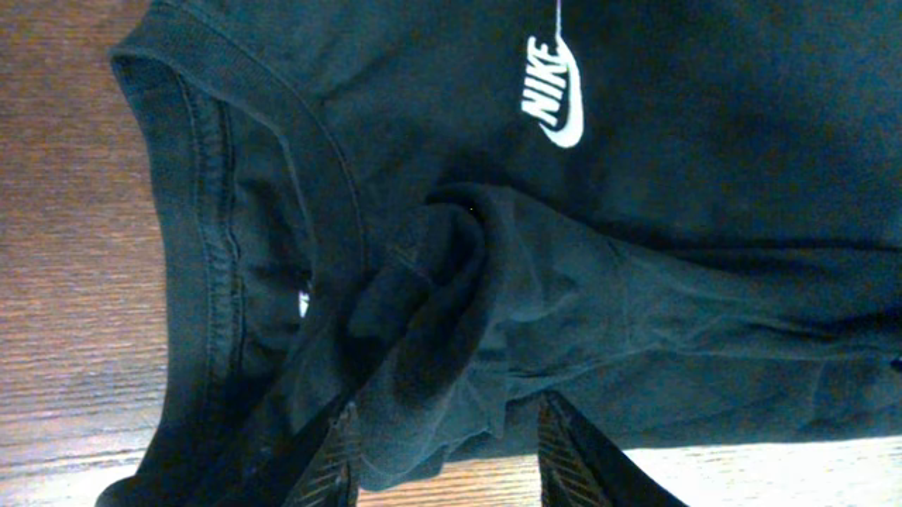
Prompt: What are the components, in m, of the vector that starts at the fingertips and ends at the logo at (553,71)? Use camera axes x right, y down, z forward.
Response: 0.037, -0.099, 0.067

